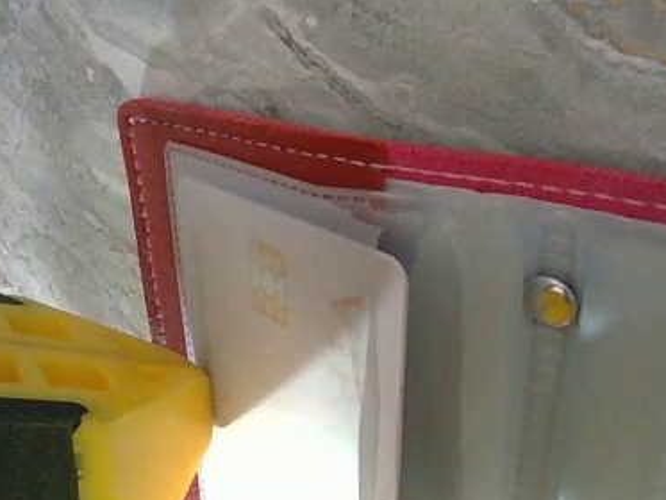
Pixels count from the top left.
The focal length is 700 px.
Estimate the distance between the camera and the spot at x=427, y=340. Use inches. -> Approx. 3.7 in.
Estimate depth: the spot at x=536, y=483. Use inches. -> Approx. 3.5 in.
Am I right that the spot at x=202, y=411 is closer to the camera than the spot at x=395, y=208, or not? Return a boolean. -> False
please estimate depth for the spot at x=191, y=243
Use inches. -> Approx. 4.7 in.
Tell me the distance from the viewpoint to the spot at x=208, y=91. Use inches. -> Approx. 4.4 in.
